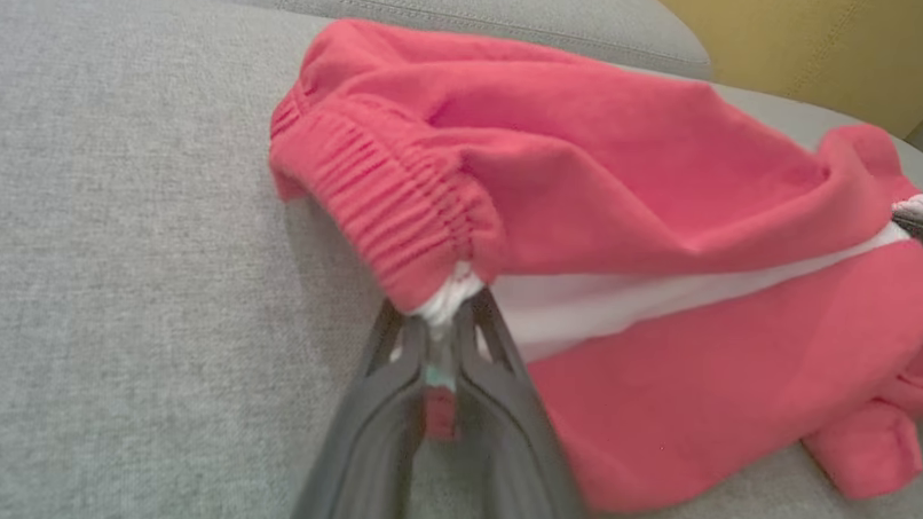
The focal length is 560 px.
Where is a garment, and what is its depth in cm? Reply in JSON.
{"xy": [479, 202], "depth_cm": 9.5}
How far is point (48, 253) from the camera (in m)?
0.130
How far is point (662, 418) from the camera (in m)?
0.132
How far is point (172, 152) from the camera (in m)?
0.168
